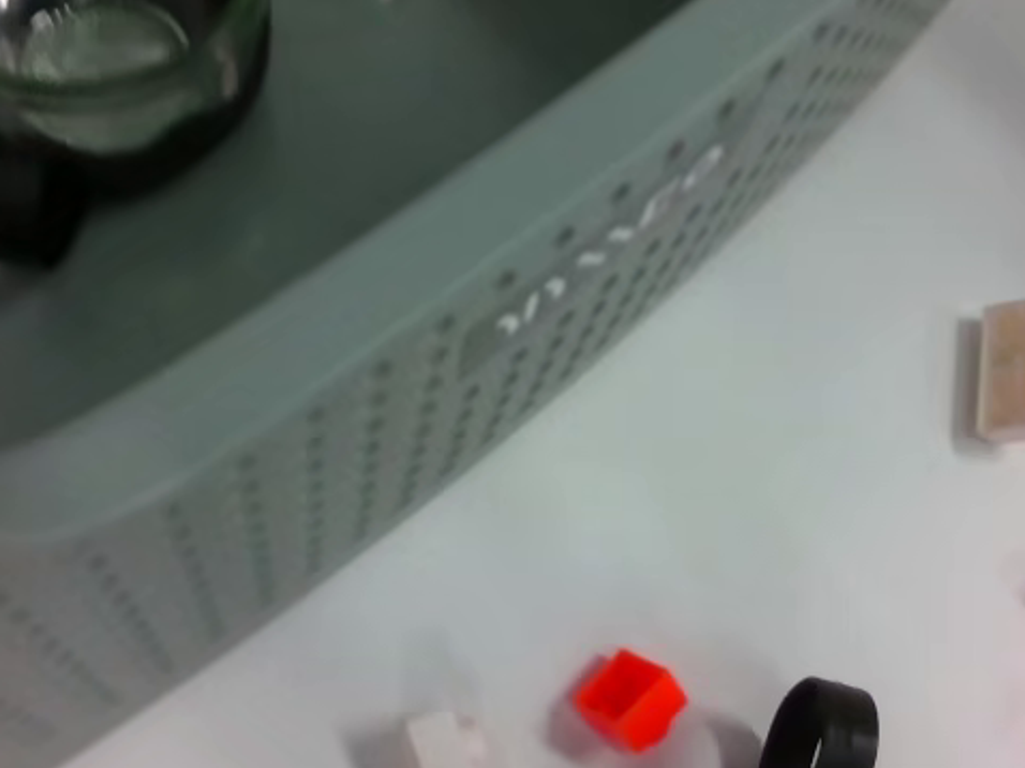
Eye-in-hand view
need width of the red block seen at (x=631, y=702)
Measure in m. 0.018m
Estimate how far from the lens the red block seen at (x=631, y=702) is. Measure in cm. 25.7cm
